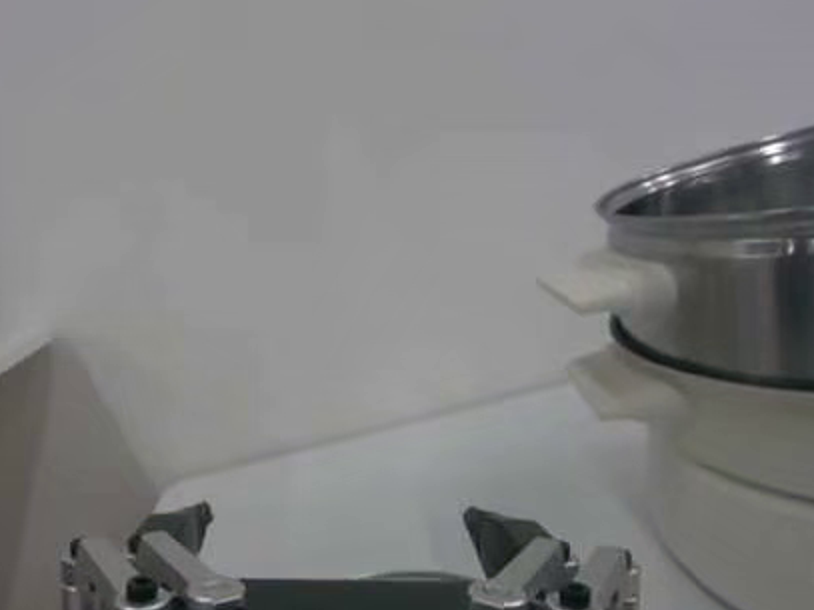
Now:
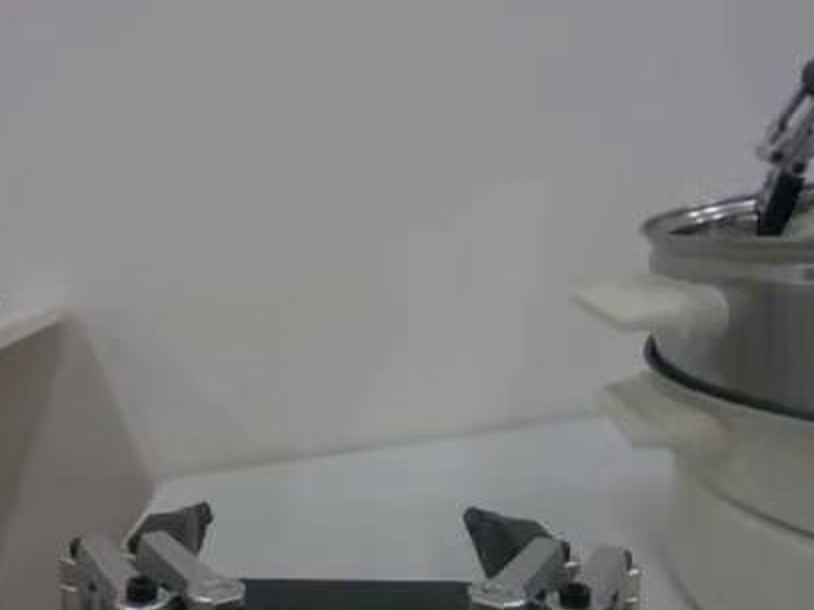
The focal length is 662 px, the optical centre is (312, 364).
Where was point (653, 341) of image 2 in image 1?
[616, 316]
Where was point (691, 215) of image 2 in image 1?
[644, 185]
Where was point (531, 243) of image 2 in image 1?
[501, 218]
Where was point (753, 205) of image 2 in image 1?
[700, 170]
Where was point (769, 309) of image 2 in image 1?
[716, 283]
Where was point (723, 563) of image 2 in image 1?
[699, 522]
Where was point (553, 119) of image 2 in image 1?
[511, 94]
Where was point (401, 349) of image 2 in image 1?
[385, 334]
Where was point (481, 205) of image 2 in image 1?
[449, 186]
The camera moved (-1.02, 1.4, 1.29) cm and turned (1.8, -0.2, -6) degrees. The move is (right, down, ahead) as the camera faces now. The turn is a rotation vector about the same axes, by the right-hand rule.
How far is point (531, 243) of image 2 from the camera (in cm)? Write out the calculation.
Same point in image 1: (501, 218)
Lens distortion: small
With the camera's turn undone = (501, 218) rotated by (-1.8, 0.2, 6) degrees = (515, 260)
Parallax in y = 260 - 243 = 17 px
Pixels from centre = 260 - 364 = -104 px
Depth = (focal length × move down - pixels from centre × move ahead) / parallax = (662 × 1.4 - (-104) × 1.29) / 17 = (926.8 - (-134.16)) / 17 = 1060.96 / 17 = 62.4 cm
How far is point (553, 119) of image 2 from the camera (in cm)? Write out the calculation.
Same point in image 1: (511, 94)
Lens distortion: small
With the camera's turn undone = (511, 94) rotated by (-1.8, 0.2, 6) degrees = (537, 140)
Parallax in y = 140 - 119 = 21 px
Pixels from centre = 140 - 364 = -224 px
Depth = (focal length × move down - pixels from centre × move ahead) / parallax = (662 × 1.4 - (-224) × 1.29) / 21 = (926.8 - (-288.96)) / 21 = 1215.76 / 21 = 57.9 cm
